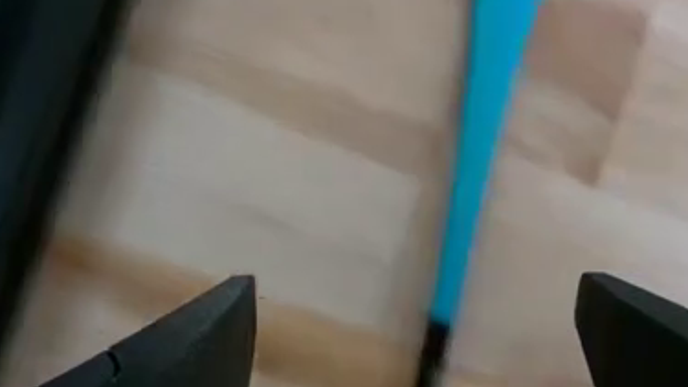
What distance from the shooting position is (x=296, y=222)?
0.121 meters

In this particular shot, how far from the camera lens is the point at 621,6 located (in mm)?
123

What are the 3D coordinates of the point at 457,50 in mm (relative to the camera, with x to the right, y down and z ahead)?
(24, -30, 122)

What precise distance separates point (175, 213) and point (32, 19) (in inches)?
1.69

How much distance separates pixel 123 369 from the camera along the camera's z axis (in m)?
0.070

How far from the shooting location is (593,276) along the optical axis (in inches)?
4.04

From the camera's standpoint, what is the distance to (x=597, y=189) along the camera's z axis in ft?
0.403

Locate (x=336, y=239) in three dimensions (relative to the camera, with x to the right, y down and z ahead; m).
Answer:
(-0.001, 0.009, 0.121)

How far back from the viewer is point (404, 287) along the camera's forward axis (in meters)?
0.122

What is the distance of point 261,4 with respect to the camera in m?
0.122

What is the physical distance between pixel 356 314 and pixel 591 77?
7.0cm

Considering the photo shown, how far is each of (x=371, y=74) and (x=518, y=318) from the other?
59 mm

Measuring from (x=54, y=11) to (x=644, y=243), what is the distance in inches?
4.84

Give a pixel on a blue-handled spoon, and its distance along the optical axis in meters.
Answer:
(481,116), 0.122 meters

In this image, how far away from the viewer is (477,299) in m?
0.122
